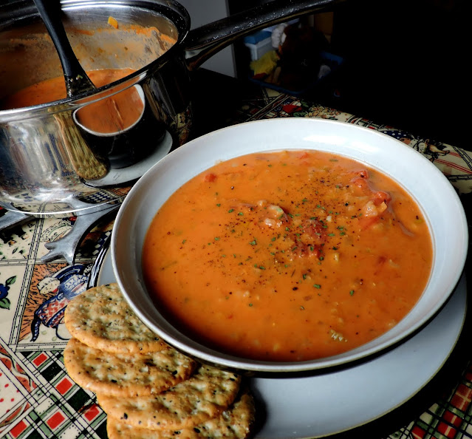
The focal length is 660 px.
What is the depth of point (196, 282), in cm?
36.3
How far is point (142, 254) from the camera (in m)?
0.384
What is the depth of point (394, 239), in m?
0.372
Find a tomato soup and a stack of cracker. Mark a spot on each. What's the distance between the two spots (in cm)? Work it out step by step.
Tomato soup: at (286, 255), depth ≈ 37.0 cm
Stack of cracker: at (148, 375), depth ≈ 32.2 cm
Offset across the image ≈ 9.0 cm
Depth offset = 37.0 - 32.2 = 4.8 cm
Distance = sqrt(offset across the image^2 + depth offset^2) = sqrt(9.0^2 + 4.8^2) = 10.2 cm
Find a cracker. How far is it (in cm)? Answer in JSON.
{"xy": [178, 401], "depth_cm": 31.6}
